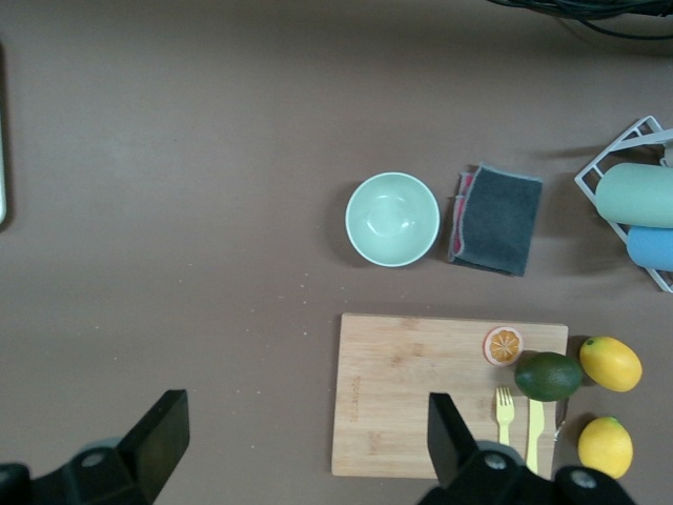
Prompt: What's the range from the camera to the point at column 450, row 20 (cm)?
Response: It's roughly 55.4 cm from the lens.

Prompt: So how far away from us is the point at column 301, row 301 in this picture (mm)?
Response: Maybe 574 mm.

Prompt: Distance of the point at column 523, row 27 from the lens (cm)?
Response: Close to 55.9 cm.

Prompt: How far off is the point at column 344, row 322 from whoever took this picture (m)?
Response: Close to 0.565 m.

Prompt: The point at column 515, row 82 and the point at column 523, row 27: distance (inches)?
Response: It comes to 2.9 in.

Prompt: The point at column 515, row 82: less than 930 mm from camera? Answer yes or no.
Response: Yes

